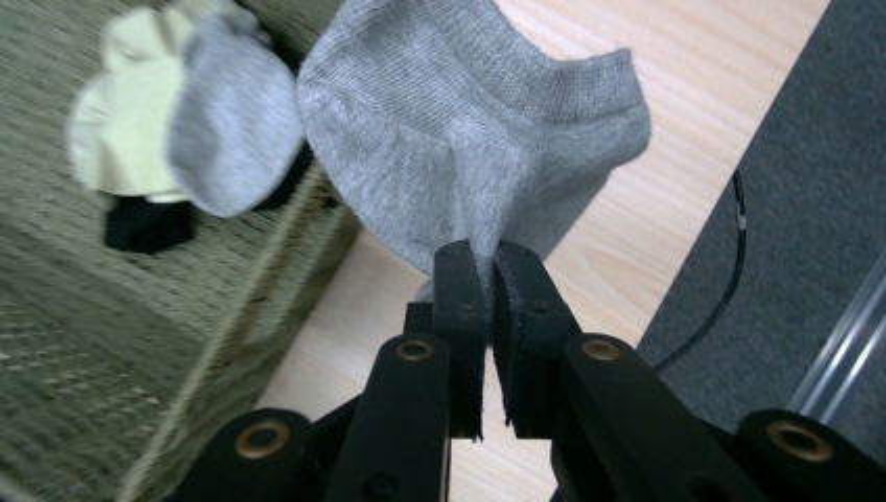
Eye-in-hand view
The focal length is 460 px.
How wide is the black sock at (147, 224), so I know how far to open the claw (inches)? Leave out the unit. 1.2
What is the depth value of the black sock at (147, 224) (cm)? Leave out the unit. 26.1
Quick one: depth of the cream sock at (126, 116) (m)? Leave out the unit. 0.265
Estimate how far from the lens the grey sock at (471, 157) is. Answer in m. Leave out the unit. 0.124
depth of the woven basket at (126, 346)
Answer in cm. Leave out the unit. 29.6
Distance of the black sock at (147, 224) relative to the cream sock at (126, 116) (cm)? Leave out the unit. 6.6
